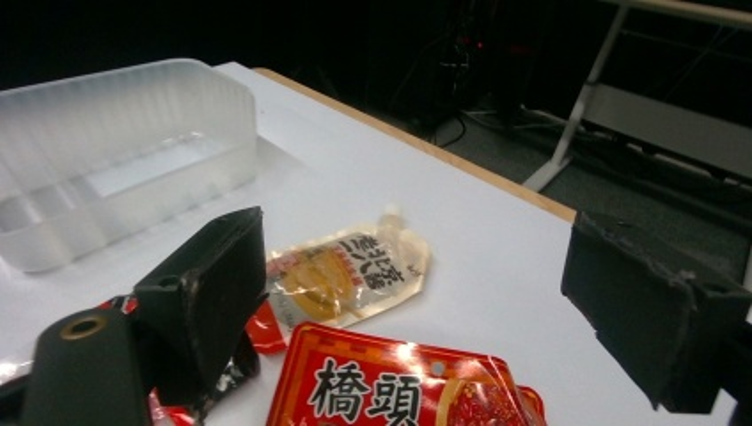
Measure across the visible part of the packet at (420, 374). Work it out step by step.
Real size ≈ 13.4 cm
Edge pixels: (282, 374), (509, 374)
Size in the image = 509 − 282 = 227 px
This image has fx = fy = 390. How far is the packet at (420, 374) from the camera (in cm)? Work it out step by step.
Distance = focal length × real size ÷ size in the image = 390 × 13.4 ÷ 227 = 23.0 cm
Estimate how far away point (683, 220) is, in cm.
147.5
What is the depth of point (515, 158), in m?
1.708
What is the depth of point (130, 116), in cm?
41.3
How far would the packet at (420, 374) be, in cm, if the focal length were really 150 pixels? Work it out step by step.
Distance = focal length × real size ÷ size in the image = 150 × 13.4 ÷ 227 = 8.9 cm
